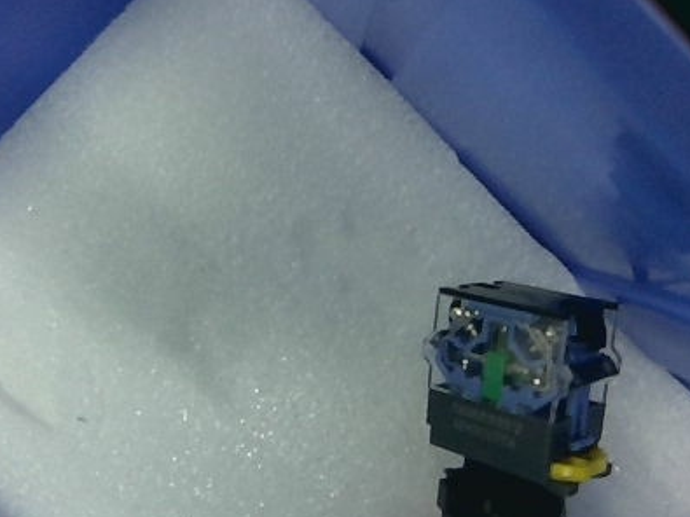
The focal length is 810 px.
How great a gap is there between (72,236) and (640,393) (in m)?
0.159

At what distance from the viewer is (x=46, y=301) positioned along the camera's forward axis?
0.215m

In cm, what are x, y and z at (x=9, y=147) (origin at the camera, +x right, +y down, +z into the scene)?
(-9.0, -3.0, 21.2)

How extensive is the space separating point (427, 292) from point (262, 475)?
0.067 meters

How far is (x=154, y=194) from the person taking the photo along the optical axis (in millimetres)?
214

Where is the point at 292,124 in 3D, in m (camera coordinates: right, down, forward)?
(-0.014, -0.035, 0.213)

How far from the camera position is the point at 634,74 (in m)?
0.109

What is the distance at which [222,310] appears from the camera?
0.216 metres

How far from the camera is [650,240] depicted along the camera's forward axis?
0.475 ft

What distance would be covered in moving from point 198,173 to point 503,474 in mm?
108

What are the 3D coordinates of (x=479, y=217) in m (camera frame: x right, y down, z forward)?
(0.035, -0.011, 0.218)

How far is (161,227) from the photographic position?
0.704 feet

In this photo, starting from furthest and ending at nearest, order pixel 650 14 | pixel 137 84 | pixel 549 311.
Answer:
pixel 137 84, pixel 549 311, pixel 650 14

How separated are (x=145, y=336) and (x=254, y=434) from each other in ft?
0.130

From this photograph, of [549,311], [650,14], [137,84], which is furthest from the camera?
[137,84]

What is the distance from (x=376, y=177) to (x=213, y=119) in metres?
0.045

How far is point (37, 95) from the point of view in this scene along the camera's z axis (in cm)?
21.1

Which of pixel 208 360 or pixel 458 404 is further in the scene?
pixel 208 360

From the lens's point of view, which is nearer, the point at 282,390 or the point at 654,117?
the point at 654,117

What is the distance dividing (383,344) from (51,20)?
0.389ft

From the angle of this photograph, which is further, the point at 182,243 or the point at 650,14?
the point at 182,243

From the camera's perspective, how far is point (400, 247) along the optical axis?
0.712ft

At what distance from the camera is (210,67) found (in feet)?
0.695
